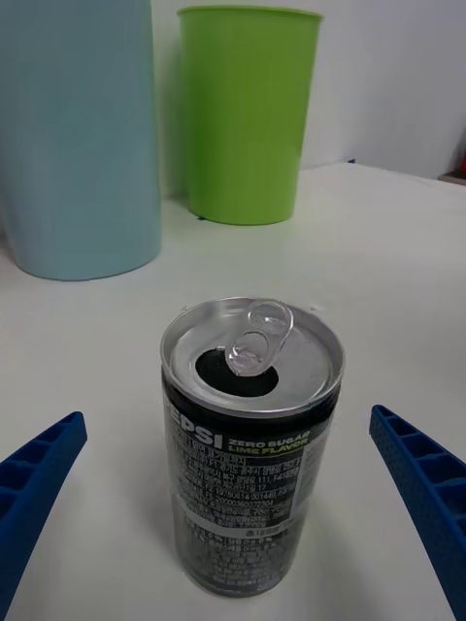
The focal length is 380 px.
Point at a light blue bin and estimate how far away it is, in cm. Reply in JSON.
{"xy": [78, 156], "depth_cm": 30.0}
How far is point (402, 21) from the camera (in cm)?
75.0
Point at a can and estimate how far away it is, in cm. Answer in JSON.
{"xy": [248, 410], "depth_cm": 9.2}
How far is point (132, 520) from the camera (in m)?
0.17
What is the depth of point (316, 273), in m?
0.38
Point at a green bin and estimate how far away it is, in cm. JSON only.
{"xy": [247, 89], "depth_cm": 40.6}
